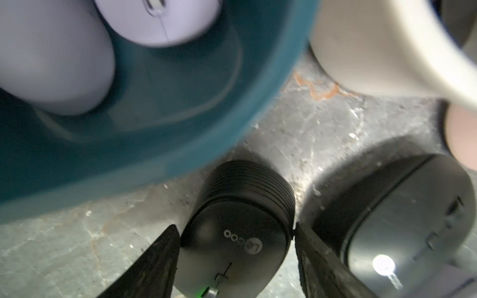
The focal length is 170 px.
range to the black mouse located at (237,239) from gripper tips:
1cm
